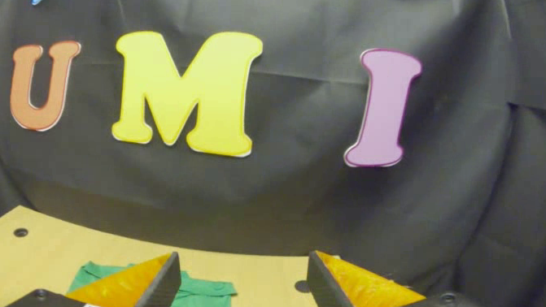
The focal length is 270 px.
pixel (279, 276) distance from viewpoint (cm) ... 63.7
distance to pixel (307, 134) minus distance to pixel (128, 280) (cm) ... 47.5
pixel (89, 136) distance to camera (cm) ... 54.4
pixel (120, 121)–pixel (128, 280) distance (cm) ... 56.1
